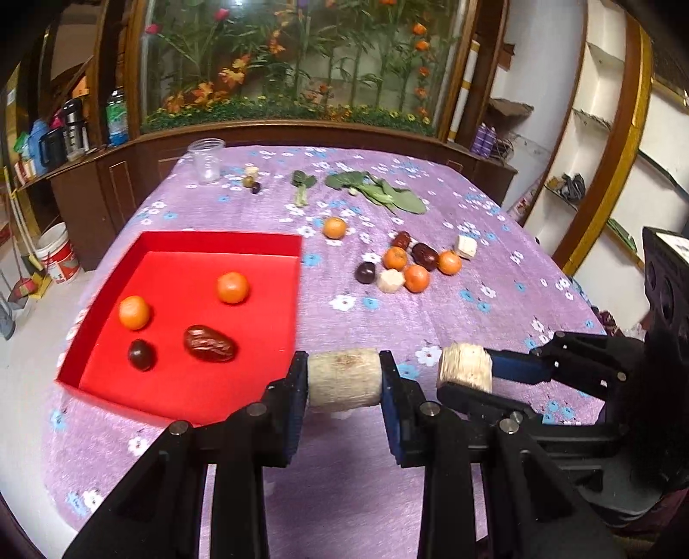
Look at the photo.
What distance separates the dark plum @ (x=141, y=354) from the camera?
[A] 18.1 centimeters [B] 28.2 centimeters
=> A
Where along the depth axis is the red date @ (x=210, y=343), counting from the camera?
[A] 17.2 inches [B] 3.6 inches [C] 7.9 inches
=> C
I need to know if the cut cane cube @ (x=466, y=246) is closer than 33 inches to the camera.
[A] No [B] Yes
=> B
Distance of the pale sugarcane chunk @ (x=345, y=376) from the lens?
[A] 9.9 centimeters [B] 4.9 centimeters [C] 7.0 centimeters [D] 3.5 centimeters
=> A
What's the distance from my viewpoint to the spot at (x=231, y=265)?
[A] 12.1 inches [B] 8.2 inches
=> A
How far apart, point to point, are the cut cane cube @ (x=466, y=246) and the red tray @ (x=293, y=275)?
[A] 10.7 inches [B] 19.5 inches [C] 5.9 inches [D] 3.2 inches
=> A
